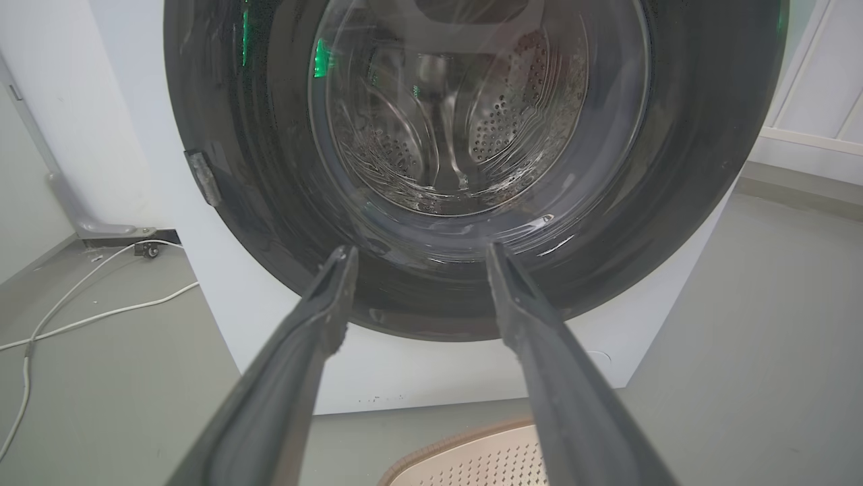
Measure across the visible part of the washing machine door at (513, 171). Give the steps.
Real size ≈ 48.1 cm
Endpoints: (191, 171), (739, 171)
Size in the image = 739 - 191 = 548 px
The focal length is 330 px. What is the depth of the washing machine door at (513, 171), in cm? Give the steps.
Distance from the camera = focal length · real size / size in the image = 330 · 48.1 / 548 = 29.0 cm
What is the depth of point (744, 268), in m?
0.886
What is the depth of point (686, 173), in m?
0.304
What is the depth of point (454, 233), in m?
0.396
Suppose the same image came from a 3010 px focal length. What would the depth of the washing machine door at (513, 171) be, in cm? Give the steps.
Distance from the camera = focal length · real size / size in the image = 3010 · 48.1 / 548 = 264.2 cm
